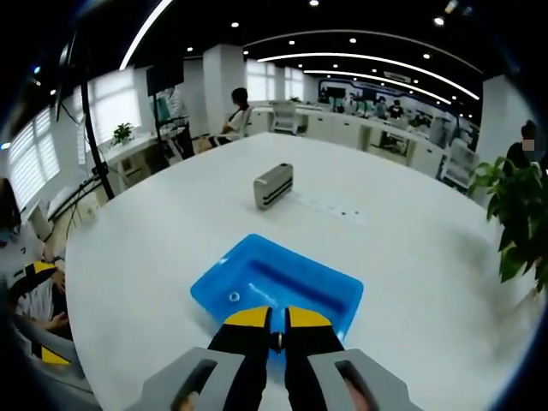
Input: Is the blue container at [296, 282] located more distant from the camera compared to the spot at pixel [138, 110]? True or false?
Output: false
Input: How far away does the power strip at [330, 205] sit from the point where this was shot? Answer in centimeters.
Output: The camera is 39.9 centimeters from the power strip at [330, 205].
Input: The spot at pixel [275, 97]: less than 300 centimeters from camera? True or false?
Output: false
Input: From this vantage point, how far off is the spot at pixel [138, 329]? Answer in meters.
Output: Approximately 0.167 meters.
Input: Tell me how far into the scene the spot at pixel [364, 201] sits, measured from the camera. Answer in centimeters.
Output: Somewhere near 41.4 centimeters.
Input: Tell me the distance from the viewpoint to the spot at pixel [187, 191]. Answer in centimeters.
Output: Approximately 46.4 centimeters.
